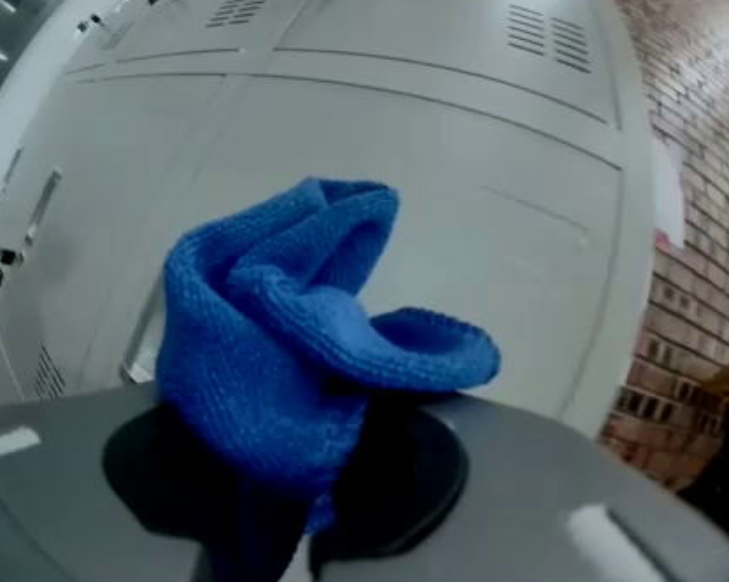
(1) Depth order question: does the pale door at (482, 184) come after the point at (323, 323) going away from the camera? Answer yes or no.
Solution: yes
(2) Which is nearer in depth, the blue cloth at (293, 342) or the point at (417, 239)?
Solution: blue cloth at (293, 342)
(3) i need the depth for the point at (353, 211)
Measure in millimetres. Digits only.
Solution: 78
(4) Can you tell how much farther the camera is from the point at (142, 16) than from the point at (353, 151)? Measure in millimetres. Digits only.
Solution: 37
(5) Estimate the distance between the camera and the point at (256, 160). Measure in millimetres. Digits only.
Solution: 141
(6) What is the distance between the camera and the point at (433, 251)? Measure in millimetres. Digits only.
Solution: 131
